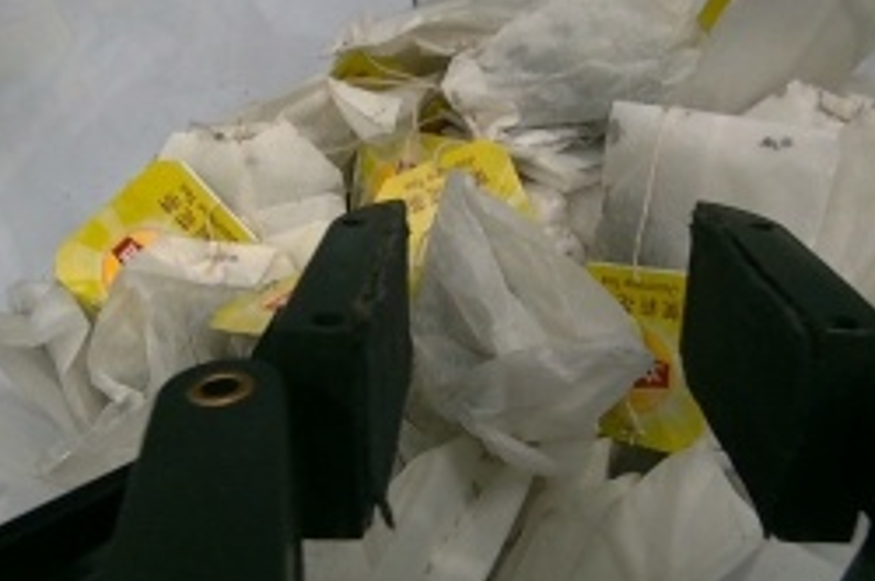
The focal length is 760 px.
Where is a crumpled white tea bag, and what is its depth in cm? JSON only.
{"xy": [516, 327], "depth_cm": 10.4}
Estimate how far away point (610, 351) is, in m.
0.095
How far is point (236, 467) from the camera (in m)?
0.058
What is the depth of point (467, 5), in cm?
16.5
